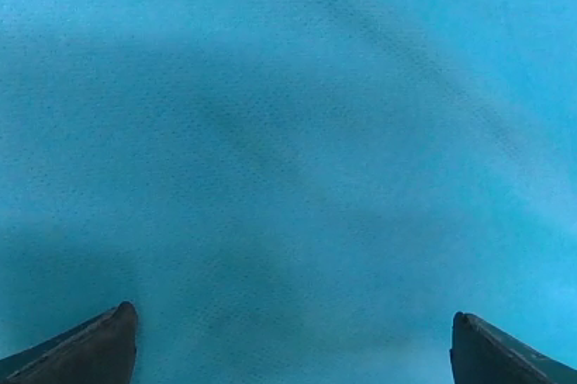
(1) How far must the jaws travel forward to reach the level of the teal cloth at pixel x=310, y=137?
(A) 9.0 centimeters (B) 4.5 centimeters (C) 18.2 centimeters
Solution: B
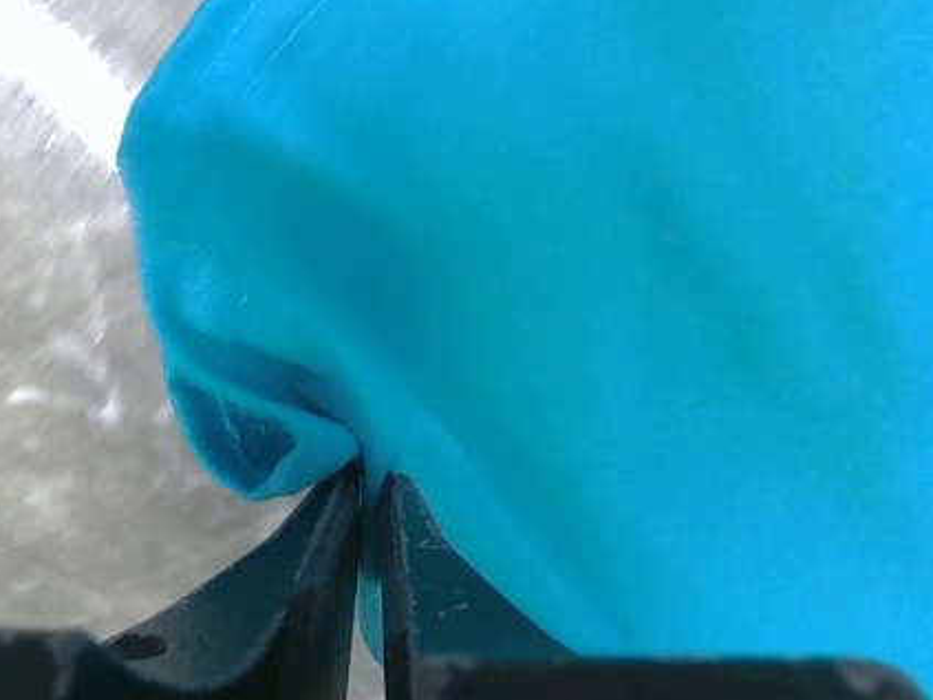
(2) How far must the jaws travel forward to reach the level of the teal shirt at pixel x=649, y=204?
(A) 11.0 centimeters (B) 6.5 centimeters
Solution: B
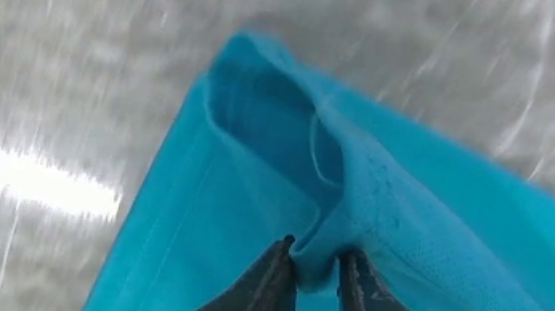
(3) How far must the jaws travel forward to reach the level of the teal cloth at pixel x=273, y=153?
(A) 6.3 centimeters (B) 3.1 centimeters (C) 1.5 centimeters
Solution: A
